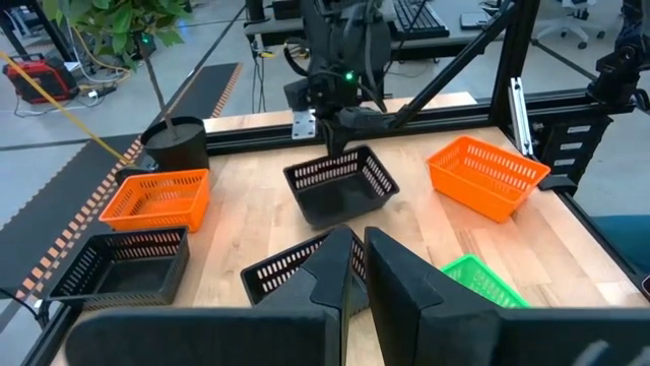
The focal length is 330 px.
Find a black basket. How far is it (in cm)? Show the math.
Position in the image: (343, 186)
Endpoints: (297, 200), (386, 170)
Size in the image = √((386 - 297)² + (200 - 170)²) = 94 px
Real size ≈ 16.0 cm
Distance from the camera = focal length · real size / size in the image = 330 · 16.0 / 94 = 56.2 cm
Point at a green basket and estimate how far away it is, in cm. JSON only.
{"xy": [465, 269], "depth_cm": 39.6}
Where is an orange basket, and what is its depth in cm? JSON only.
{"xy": [483, 176], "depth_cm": 57.7}
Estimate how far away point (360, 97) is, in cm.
47.4
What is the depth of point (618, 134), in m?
2.11
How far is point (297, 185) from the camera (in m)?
0.57
